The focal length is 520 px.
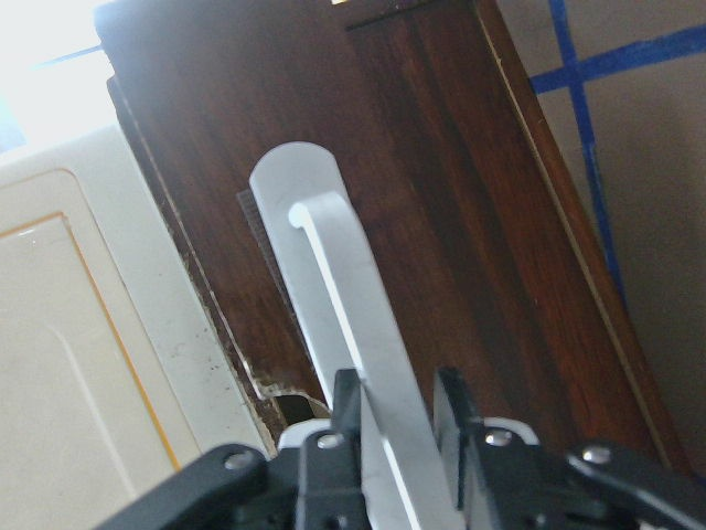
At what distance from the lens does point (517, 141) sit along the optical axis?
27.9 cm

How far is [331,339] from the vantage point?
0.15m

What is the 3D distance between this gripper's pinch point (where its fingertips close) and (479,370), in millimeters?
120

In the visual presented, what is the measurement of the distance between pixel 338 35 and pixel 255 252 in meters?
0.08

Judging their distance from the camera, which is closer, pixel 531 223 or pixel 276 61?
pixel 276 61

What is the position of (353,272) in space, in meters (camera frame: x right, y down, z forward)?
(-0.002, 0.002, 0.138)

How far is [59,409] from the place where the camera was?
0.23 m

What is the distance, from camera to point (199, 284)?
23.4cm

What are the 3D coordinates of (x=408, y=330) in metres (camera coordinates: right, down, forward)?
(0.016, 0.024, 0.182)

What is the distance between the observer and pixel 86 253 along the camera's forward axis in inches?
9.36

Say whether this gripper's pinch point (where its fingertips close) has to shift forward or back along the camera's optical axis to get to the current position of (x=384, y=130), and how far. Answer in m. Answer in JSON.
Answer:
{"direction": "forward", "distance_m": 0.019}

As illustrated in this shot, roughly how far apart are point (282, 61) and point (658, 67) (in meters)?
0.16

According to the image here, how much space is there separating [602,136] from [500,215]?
0.06 m

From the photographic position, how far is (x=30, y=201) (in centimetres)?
23.4

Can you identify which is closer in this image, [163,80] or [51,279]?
[163,80]

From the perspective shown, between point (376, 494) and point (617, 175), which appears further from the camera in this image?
point (617, 175)

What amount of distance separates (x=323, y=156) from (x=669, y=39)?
15.2 centimetres

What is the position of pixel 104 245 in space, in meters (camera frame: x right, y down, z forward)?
(-0.120, -0.008, 0.239)

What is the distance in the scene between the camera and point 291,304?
0.16m

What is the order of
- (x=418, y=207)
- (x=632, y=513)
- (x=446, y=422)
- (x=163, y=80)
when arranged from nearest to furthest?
(x=632, y=513) → (x=446, y=422) → (x=163, y=80) → (x=418, y=207)

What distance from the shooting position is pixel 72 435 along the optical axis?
0.761 feet

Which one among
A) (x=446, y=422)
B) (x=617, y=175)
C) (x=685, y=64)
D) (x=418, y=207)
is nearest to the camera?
(x=446, y=422)

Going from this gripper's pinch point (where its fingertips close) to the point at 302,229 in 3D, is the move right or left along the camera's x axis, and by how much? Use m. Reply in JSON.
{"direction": "left", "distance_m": 0.029}

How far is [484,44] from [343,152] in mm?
152

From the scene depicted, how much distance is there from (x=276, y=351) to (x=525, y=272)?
159 mm

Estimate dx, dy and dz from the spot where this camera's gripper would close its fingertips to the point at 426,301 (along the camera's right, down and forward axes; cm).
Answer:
(1.1, -2.5, 2.0)

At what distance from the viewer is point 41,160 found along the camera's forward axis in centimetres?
23.6
